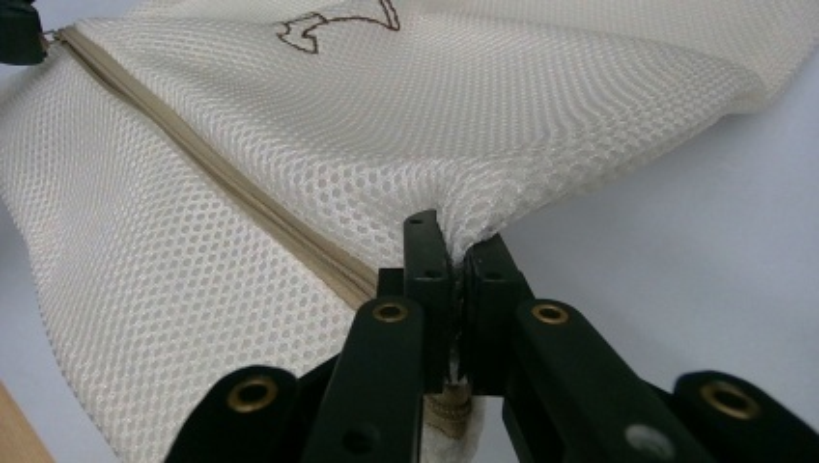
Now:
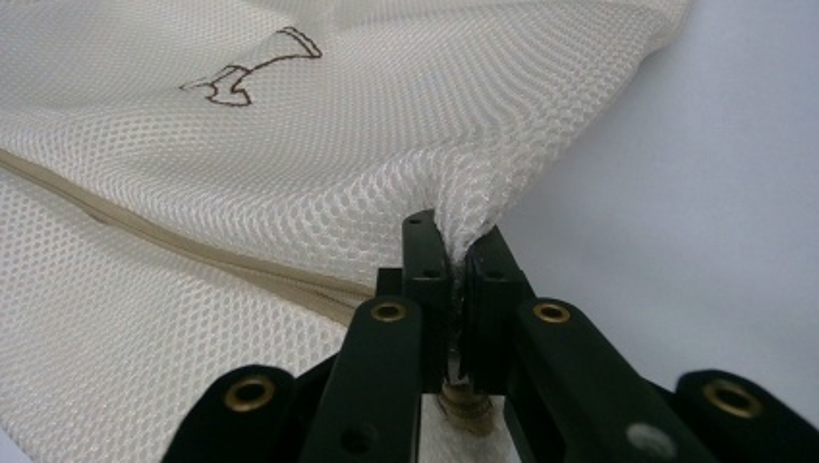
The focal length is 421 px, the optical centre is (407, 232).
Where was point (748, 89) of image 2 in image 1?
out of view
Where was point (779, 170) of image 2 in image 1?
out of view
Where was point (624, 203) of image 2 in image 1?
[684, 201]
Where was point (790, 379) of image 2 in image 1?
out of view
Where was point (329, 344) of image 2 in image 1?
hidden
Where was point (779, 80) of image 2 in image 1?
out of view
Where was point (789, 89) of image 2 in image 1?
out of view
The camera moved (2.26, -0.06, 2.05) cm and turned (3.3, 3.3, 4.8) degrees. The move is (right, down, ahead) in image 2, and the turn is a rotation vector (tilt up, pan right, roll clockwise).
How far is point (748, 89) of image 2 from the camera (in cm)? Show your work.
Match in image 1: out of view, so can't triangulate
Depth by eye: about 20.8 cm
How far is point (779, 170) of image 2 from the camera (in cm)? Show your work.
Match in image 1: out of view, so can't triangulate
Depth by eye: about 18.7 cm
